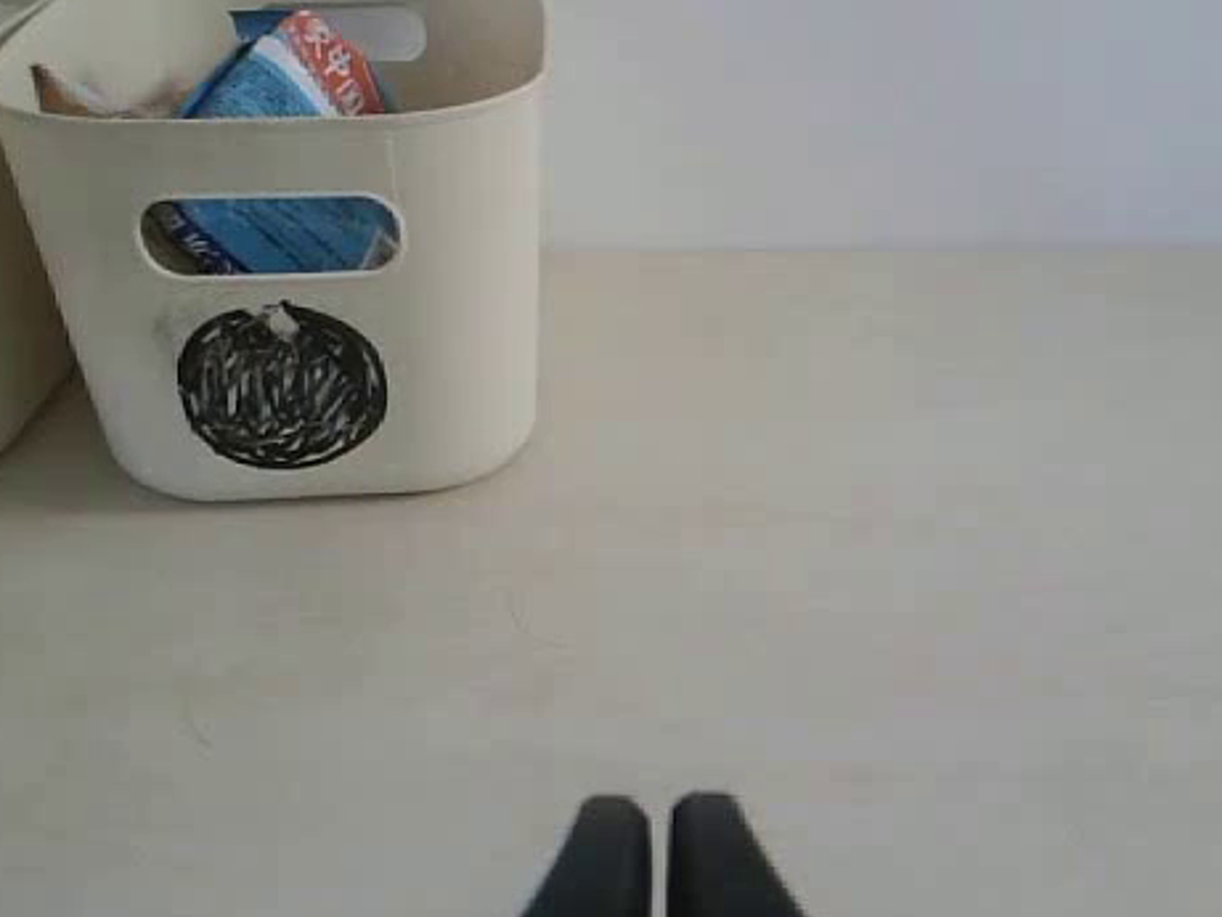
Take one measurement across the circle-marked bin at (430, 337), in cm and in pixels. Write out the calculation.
Physical size ≈ 15.9 cm
Edge pixels: (33, 227), (539, 227)
Size in the image = 539 - 33 = 506 px
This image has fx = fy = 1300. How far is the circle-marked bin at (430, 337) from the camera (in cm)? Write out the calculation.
Depth = focal length × physical size / size in the image = 1300 × 15.9 / 506 = 40.8 cm
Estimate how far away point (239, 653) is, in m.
0.407
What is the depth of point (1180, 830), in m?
0.352
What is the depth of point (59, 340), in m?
0.517
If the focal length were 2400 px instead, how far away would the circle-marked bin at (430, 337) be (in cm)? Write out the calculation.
Depth = focal length × physical size / size in the image = 2400 × 15.9 / 506 = 75.4 cm
